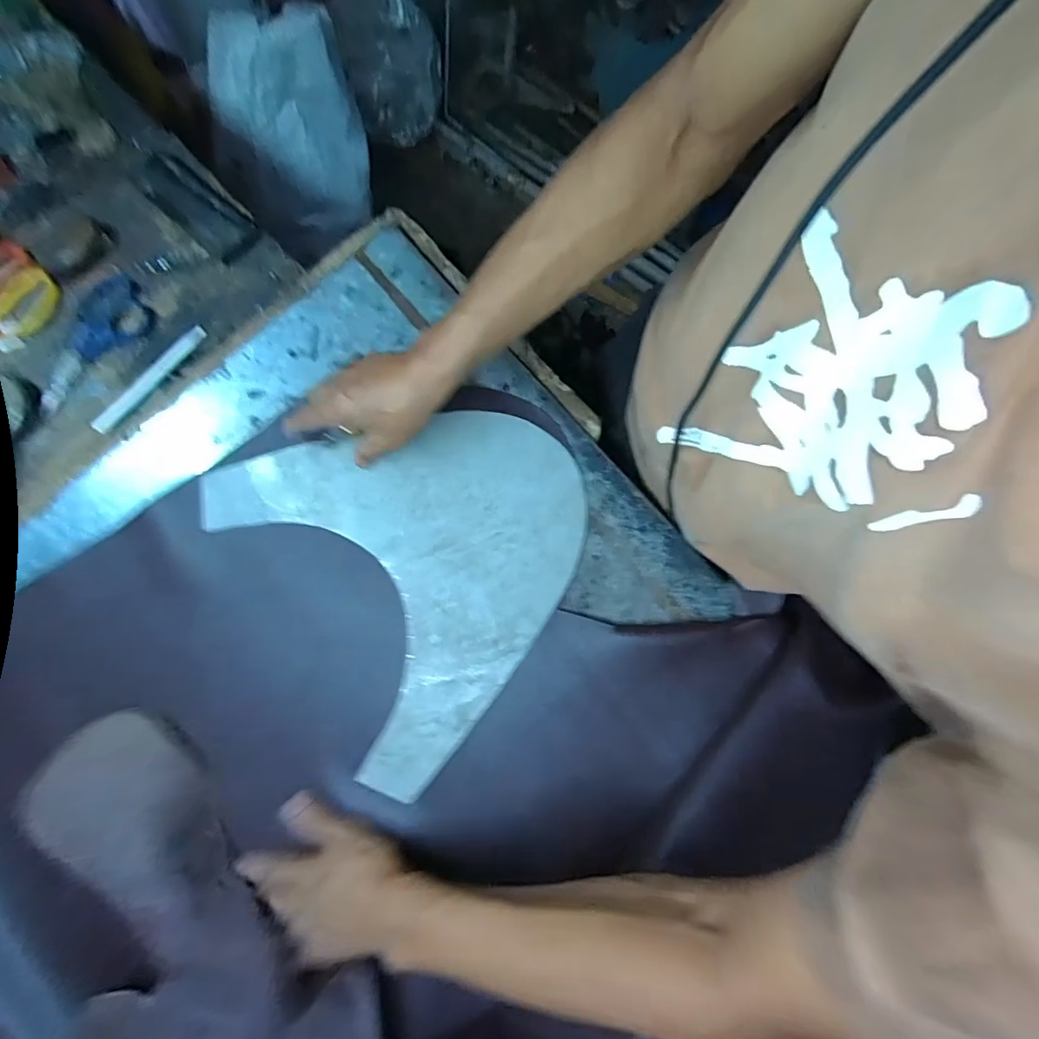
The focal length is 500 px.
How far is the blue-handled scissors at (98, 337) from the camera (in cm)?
51.7
